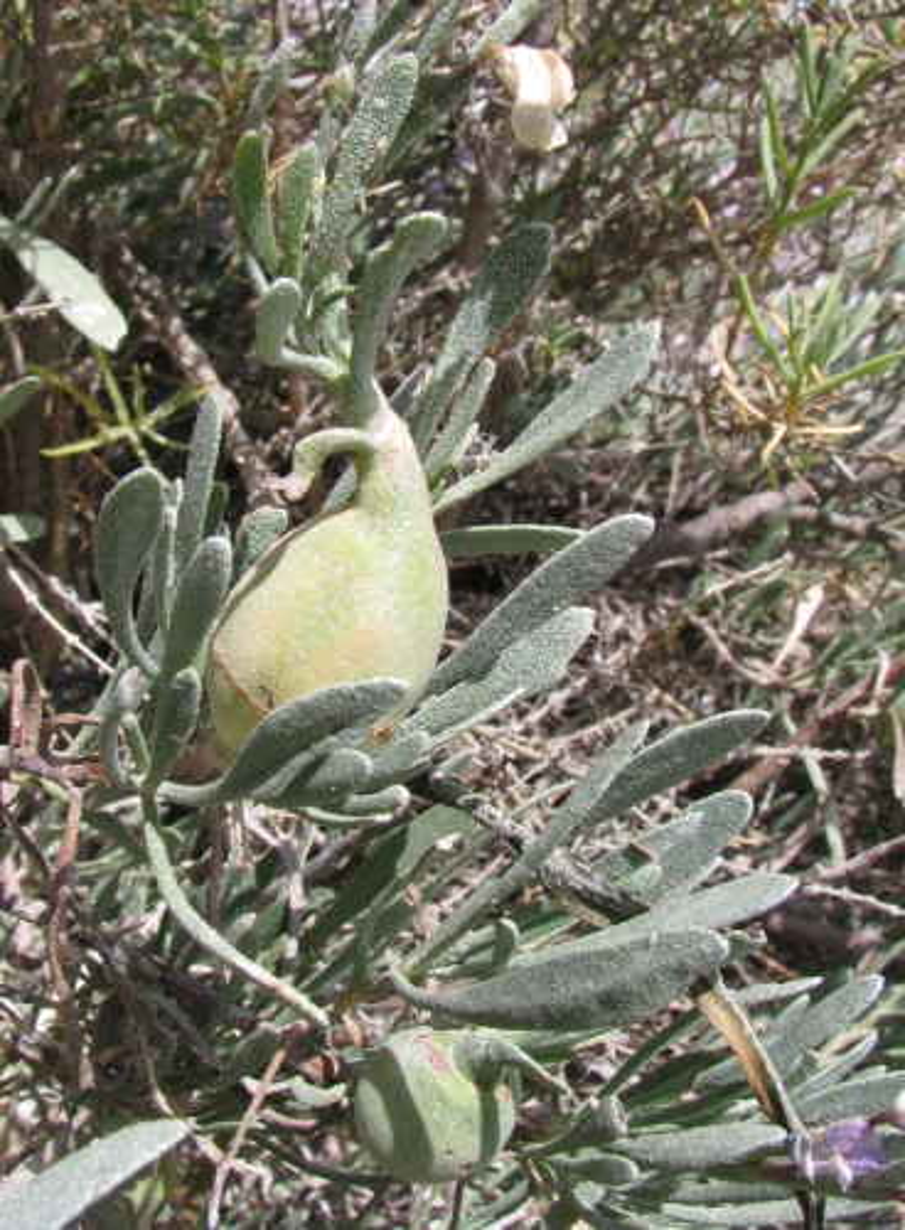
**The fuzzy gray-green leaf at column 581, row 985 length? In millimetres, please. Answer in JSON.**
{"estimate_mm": 30}

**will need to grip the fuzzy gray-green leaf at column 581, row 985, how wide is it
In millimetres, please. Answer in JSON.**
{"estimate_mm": 7}

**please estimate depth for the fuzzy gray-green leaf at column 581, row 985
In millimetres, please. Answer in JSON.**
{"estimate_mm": 161}

